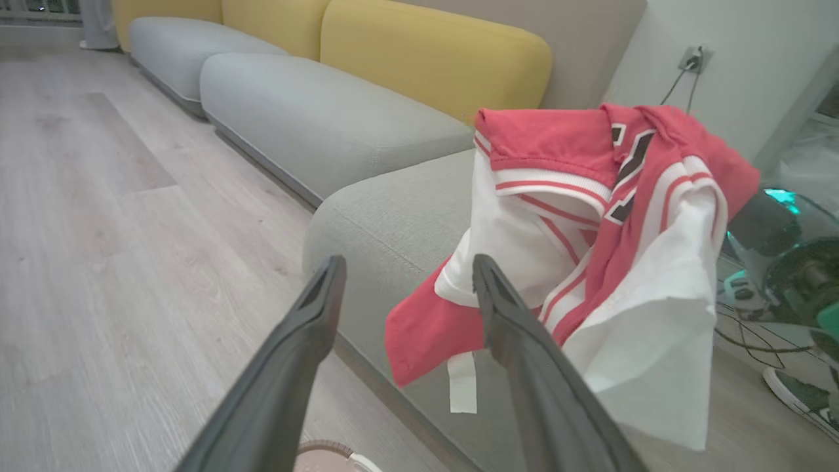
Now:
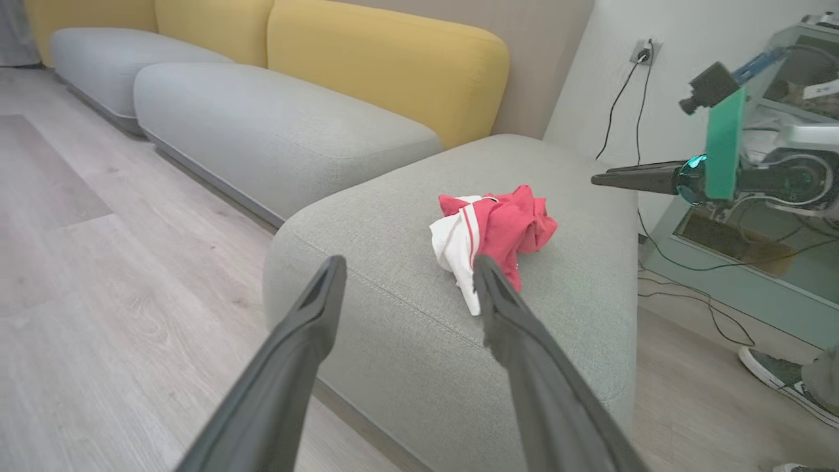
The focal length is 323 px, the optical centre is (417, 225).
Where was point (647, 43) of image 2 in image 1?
[697, 50]
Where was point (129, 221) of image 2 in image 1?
[190, 192]
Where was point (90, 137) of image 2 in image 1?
[160, 117]
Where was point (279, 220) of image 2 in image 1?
[319, 200]
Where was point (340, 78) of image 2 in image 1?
[385, 73]
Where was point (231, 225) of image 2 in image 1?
[277, 202]
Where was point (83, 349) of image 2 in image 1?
[148, 294]
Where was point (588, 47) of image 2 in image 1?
[634, 52]
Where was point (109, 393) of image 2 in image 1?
[167, 333]
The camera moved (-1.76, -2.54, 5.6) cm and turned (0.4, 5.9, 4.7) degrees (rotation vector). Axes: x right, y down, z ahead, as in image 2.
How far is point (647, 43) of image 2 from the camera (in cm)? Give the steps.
In image 1: (697, 50)
Lens distortion: too large to triangulate
Depth by eye ≈ 114.7 cm
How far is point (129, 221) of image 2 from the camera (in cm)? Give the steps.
In image 1: (190, 192)
Lens distortion: too large to triangulate
Depth by eye ≈ 94.0 cm
